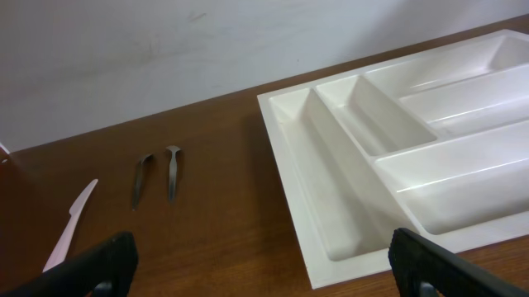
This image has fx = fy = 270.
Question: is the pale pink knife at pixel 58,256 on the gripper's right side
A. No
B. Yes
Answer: A.

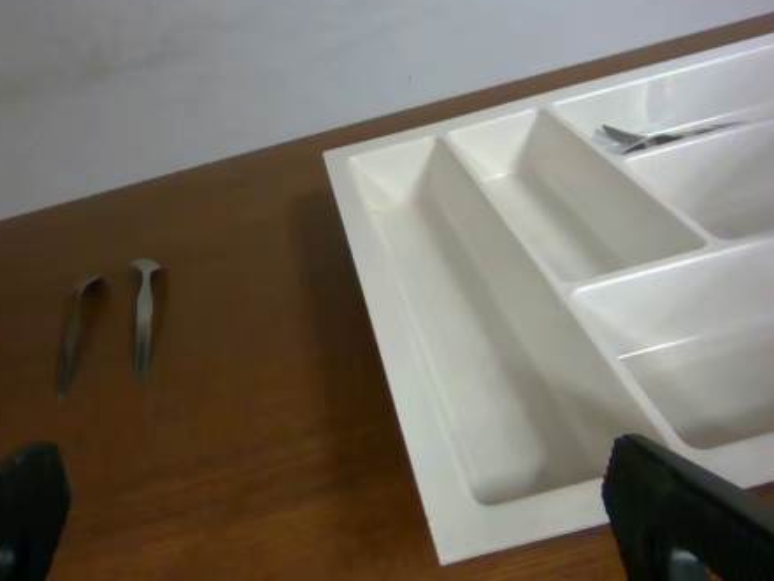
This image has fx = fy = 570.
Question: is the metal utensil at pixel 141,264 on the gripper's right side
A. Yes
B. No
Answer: B.

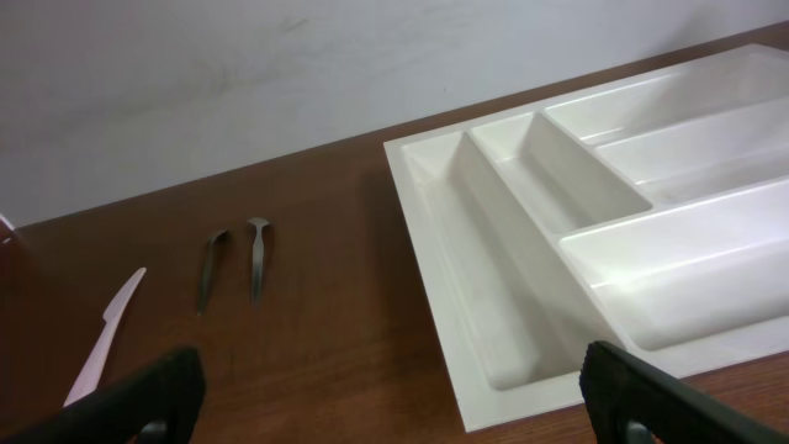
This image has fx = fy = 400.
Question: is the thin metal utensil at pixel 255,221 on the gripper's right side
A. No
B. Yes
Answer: A.

